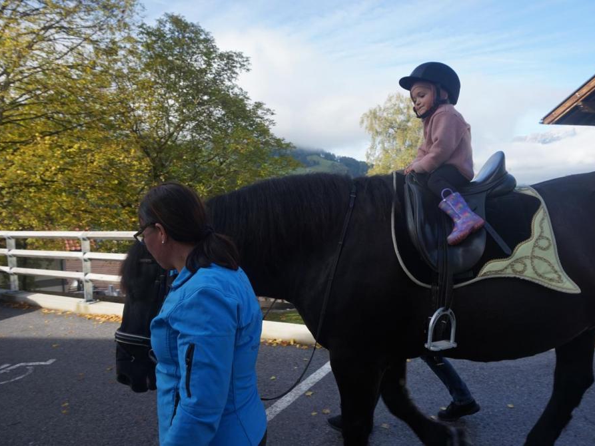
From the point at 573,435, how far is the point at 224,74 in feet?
70.6

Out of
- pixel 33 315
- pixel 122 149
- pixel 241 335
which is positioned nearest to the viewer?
pixel 241 335

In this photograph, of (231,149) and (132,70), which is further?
(231,149)

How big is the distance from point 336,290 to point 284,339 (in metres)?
3.17

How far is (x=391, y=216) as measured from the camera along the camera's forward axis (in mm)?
2128

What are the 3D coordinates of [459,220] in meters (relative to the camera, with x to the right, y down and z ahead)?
(0.79, -0.01, 1.99)

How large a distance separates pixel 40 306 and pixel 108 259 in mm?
2374

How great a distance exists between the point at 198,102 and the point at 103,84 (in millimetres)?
8567

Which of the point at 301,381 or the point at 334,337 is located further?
the point at 301,381

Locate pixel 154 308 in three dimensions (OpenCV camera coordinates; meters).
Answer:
(-0.64, 0.39, 1.87)

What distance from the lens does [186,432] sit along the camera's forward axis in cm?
114

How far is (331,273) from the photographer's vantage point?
81.8 inches

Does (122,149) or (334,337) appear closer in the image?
(334,337)

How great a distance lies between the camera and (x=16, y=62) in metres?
10.2

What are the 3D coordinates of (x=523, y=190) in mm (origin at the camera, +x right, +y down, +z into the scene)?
(1268, -185, 2283)

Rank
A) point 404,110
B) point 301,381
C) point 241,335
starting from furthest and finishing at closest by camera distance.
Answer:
1. point 404,110
2. point 301,381
3. point 241,335

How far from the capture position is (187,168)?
1833 cm

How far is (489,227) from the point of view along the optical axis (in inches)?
81.0

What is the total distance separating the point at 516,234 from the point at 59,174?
467 inches

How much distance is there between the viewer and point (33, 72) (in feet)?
35.6

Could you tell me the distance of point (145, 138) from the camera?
15.8 metres

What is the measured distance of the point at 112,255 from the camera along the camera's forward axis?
6.12 m

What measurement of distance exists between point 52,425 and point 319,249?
2702 mm
